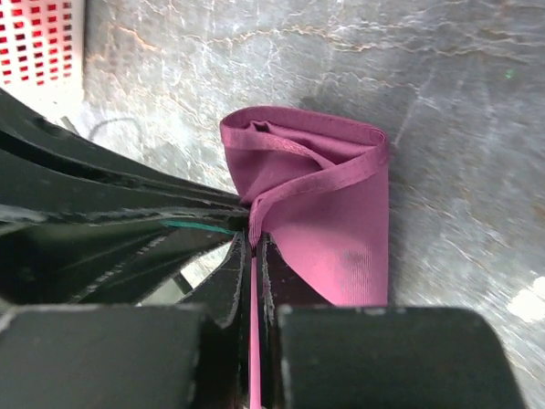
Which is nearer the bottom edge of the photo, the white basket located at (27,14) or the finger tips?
The finger tips.

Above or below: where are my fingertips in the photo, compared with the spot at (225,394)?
Above.

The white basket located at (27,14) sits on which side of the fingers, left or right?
Left.

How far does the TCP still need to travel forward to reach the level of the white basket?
20.5 cm.

